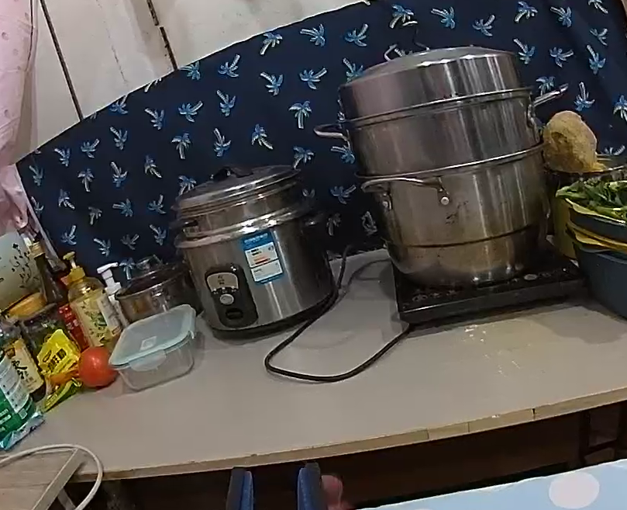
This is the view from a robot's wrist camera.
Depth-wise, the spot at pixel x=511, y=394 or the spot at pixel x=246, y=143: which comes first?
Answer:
the spot at pixel x=511, y=394
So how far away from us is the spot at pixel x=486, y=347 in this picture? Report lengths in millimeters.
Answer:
576 mm
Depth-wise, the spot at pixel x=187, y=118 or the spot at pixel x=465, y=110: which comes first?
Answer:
the spot at pixel x=465, y=110
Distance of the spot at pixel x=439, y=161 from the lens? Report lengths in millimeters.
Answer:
597 mm
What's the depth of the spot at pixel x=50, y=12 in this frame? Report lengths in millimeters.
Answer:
1032 mm
